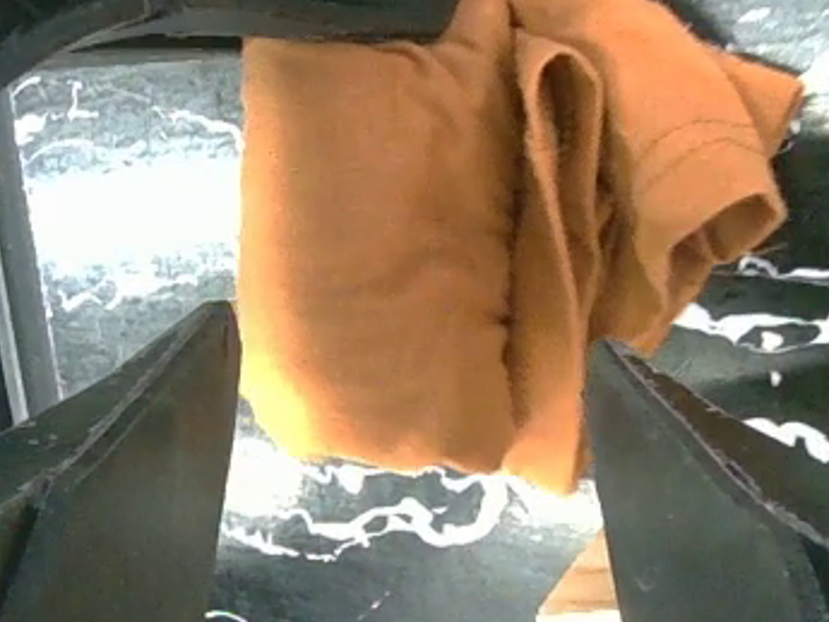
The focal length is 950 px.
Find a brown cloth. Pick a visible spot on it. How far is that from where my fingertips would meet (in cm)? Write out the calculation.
Where the fingertips would meet: at (401, 358), depth ≈ 14.9 cm
Brown cloth: at (491, 200), depth ≈ 17.5 cm
Forward = object depth - fingertip depth = 17.5 - 14.9 = 2.6 cm
Right of the fingertips ≈ 1.6 cm
Down from the fingertips ≈ -2.6 cm
Distance = √(forward² + right² + down²) = √(2.6² + 1.6² + (-2.6)²) = 4.0 cm
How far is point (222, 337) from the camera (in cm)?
14.2
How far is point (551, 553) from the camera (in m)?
0.207
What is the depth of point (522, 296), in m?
0.176
